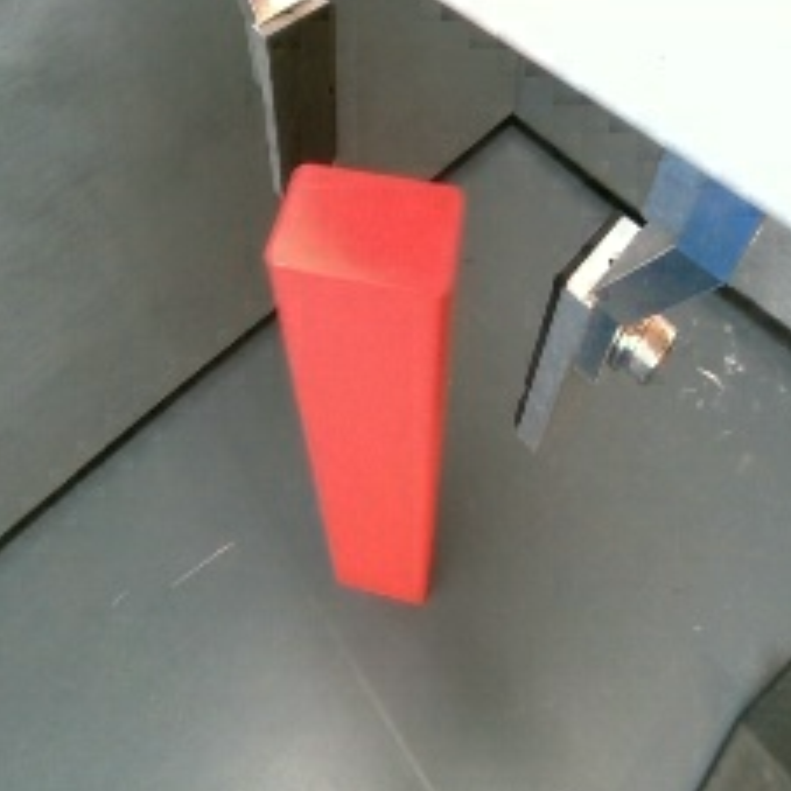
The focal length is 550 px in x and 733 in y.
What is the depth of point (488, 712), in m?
0.22
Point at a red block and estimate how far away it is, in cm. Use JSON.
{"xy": [362, 267], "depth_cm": 11.8}
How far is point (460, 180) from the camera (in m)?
0.35
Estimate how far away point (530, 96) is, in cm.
36.4
